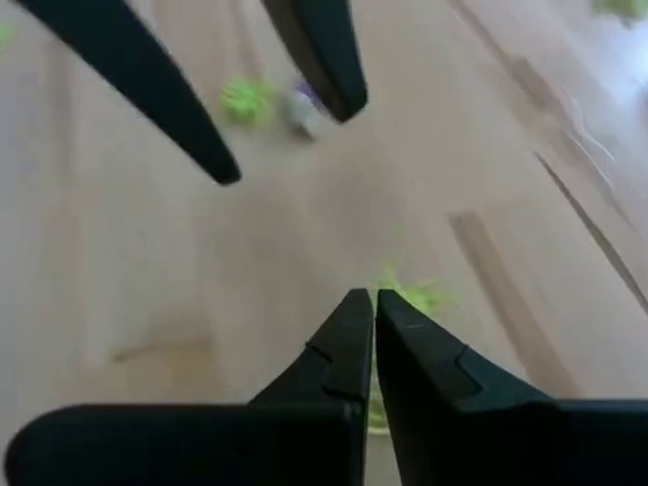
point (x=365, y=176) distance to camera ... 16.7 cm
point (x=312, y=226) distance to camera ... 15.8 cm
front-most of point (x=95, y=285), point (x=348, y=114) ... Point (x=348, y=114)
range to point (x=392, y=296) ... 10.1 cm
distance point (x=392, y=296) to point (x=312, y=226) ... 6.4 cm
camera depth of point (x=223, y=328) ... 14.3 cm
